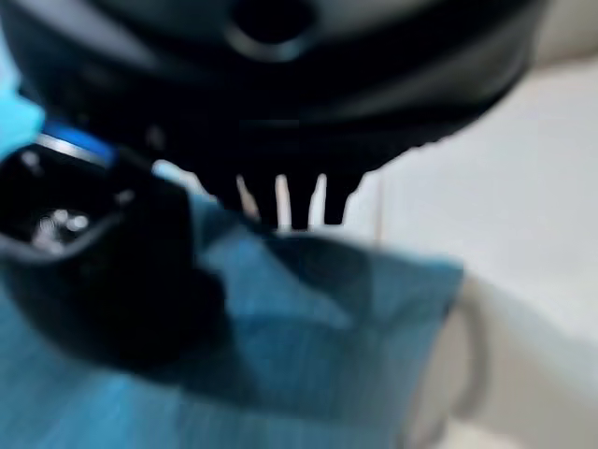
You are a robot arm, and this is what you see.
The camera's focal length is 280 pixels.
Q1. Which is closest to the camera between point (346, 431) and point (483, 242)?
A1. Going with point (346, 431).

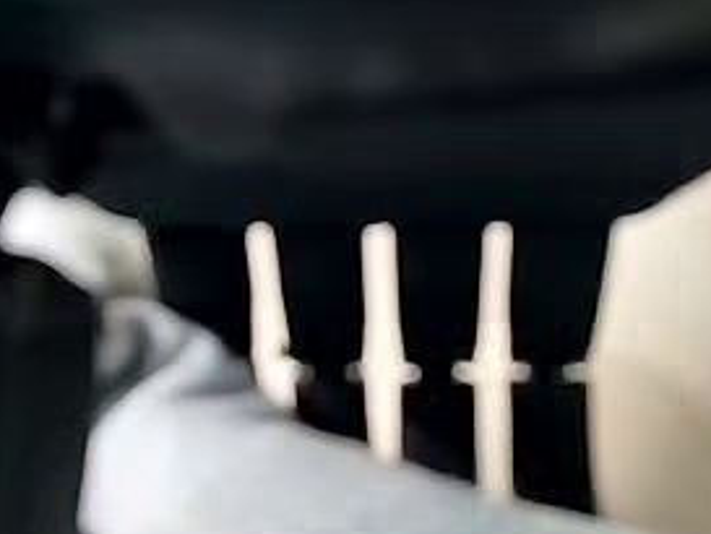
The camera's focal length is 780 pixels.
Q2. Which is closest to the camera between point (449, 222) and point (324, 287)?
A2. Going with point (449, 222).

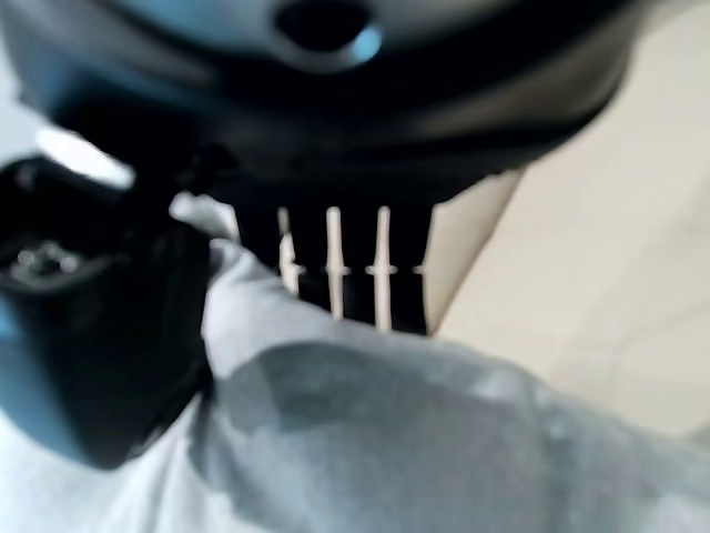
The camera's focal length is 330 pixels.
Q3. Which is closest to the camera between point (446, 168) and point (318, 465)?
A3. Going with point (446, 168).

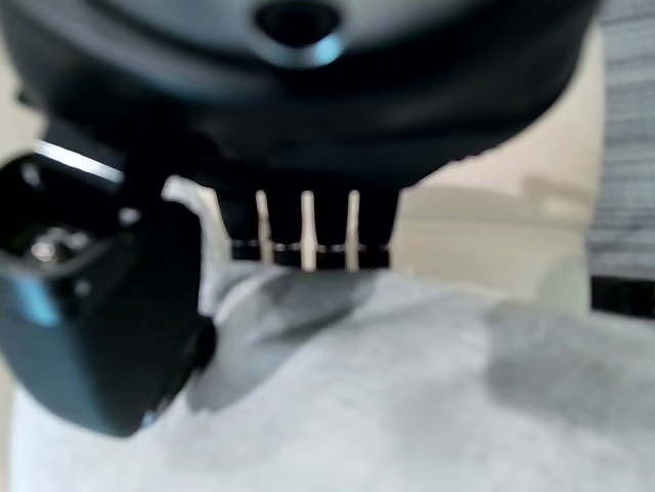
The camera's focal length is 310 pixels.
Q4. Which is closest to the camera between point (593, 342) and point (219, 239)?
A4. Going with point (593, 342).

